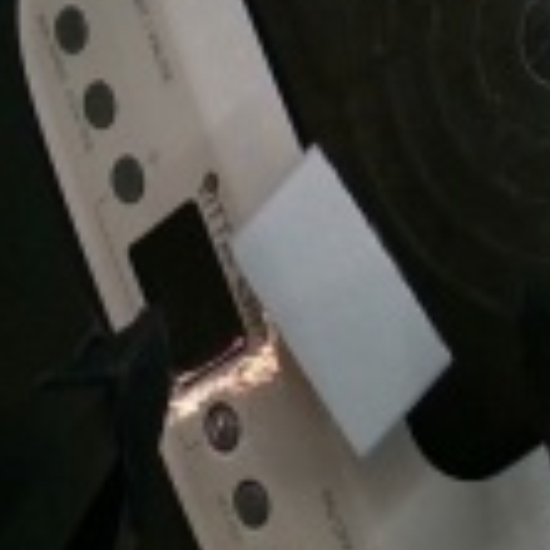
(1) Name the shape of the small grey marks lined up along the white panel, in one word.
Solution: Round
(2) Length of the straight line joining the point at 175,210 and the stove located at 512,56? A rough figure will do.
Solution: 8 cm.
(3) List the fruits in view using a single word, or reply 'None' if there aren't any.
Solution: None
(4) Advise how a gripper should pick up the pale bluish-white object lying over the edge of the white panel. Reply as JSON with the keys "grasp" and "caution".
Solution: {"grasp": "close the fingers gently on two opposite edges", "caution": "avoid pressing down on the panel beneath it"}
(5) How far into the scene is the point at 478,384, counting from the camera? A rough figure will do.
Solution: 17 cm.
